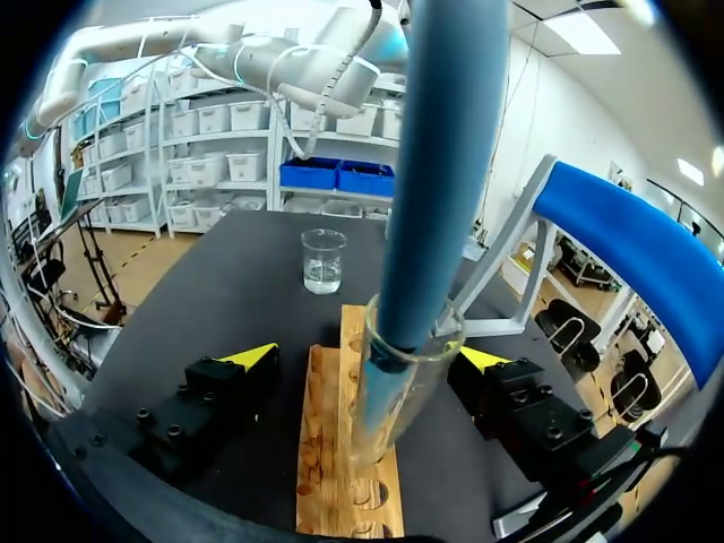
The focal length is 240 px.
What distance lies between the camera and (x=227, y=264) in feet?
1.266

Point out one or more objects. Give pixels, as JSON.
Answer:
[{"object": "racked test tube", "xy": [390, 397]}]

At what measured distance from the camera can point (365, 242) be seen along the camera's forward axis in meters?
0.529

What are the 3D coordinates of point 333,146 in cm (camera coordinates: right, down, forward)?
(-30.9, -108.2, 199.4)

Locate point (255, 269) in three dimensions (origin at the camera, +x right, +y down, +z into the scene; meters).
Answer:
(-0.196, 0.010, 0.387)

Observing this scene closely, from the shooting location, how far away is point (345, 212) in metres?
2.027

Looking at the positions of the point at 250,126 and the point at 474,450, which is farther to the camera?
the point at 250,126

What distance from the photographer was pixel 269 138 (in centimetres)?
145.4

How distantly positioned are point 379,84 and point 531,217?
1.587 metres

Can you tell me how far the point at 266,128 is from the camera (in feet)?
5.066

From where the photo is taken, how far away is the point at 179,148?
1.701 m

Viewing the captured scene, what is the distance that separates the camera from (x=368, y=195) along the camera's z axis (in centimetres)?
167.0

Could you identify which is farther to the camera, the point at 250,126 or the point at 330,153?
the point at 330,153

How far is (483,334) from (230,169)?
77.45 inches

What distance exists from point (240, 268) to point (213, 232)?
7.28 inches

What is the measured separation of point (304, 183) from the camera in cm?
160.5

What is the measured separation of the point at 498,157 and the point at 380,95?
1.382m

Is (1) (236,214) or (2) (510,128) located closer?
(1) (236,214)
